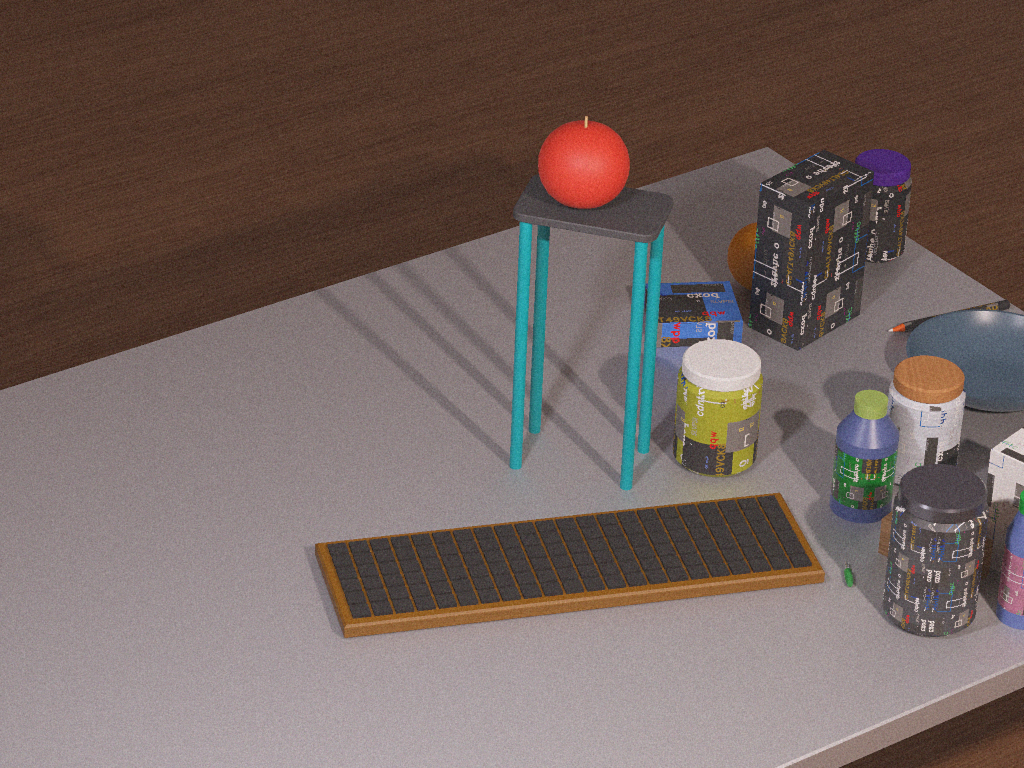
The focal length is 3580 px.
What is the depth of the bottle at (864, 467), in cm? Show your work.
True span: about 12.4 cm
Edges: (859, 522), (872, 390)
Span in pixels = sqrt((872 - 859)^2 + (522 - 390)^2) = 133 px
Depth = focal length * true span / span in pixels = 3580 * 12.4 / 133 = 333.8 cm
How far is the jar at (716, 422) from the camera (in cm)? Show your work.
True span: about 12.7 cm
Edges: (713, 476), (723, 340)
Span in pixels = sqrt((723 - 713)^2 + (476 - 340)^2) = 136 px
Depth = focal length * true span / span in pixels = 3580 * 12.7 / 136 = 334.3 cm
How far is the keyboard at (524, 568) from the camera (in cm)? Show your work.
True span: about 43.5 cm
Edges: (328, 590), (804, 538)
Span in pixels = sqrt((804 - 328)^2 + (590 - 538)^2) = 479 px
Depth = focal length * true span / span in pixels = 3580 * 43.5 / 479 = 325.1 cm
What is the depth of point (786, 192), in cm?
344.9
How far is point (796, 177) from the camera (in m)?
3.48
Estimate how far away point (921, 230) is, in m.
5.04
